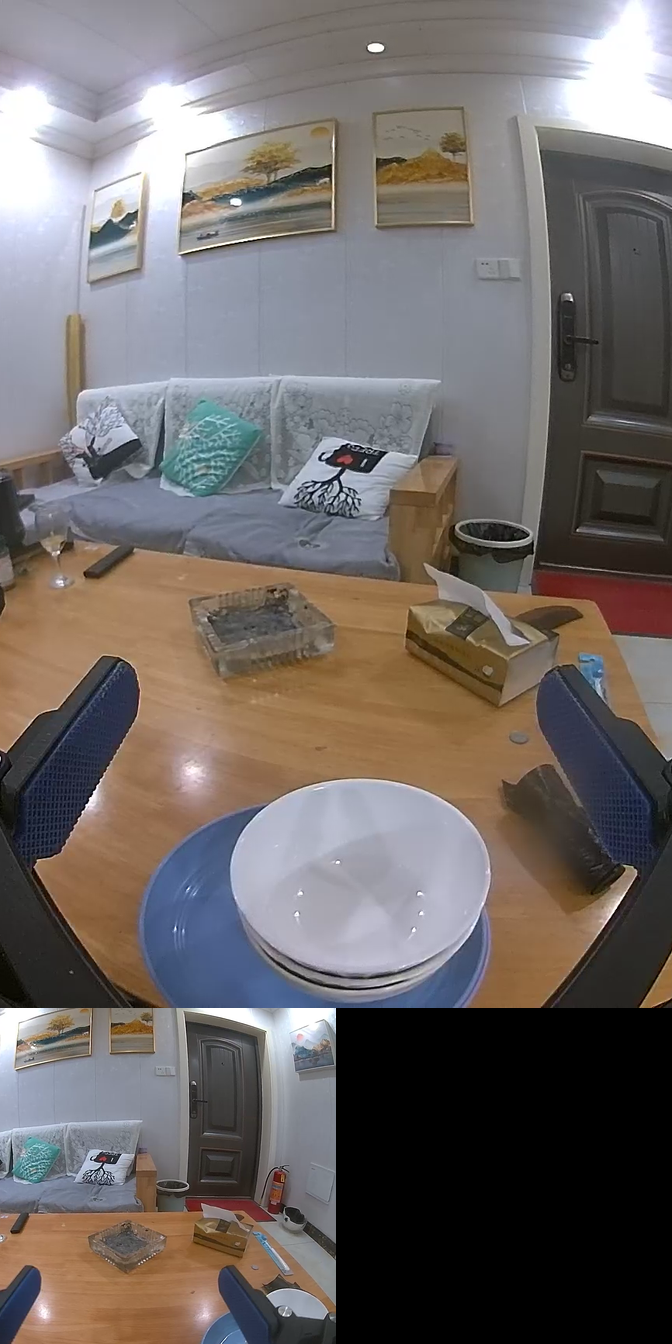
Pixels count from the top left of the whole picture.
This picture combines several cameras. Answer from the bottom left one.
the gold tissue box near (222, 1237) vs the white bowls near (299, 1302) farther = the gold tissue box
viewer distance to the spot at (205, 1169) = 2.271 meters
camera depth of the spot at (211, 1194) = 2.334 meters
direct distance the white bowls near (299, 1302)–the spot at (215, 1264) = 0.276 meters
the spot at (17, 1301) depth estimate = 0.065 meters
